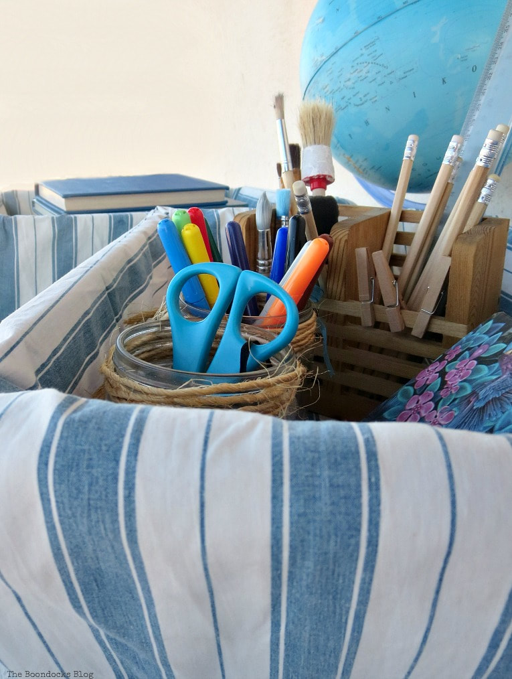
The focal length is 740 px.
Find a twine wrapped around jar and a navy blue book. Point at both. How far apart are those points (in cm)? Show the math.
Twine wrapped around jar: pixel (198, 385), depth ~ 32.7 cm
Navy blue book: pixel (130, 192), depth ~ 71.2 cm
Offset across the image ~ 18.7 cm
Depth offset = 71.2 - 32.7 = 38.5 cm
Total distance = sqrt(offset across the image**2 + depth offset**2) = sqrt(18.7**2 + 38.5**2) = 42.8 cm
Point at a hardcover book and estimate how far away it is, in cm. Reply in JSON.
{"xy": [54, 209], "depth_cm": 73.6}
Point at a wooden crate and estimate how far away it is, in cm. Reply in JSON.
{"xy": [377, 345], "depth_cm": 45.5}
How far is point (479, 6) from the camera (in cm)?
52.0
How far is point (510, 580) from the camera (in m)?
0.251
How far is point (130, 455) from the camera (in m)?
0.255
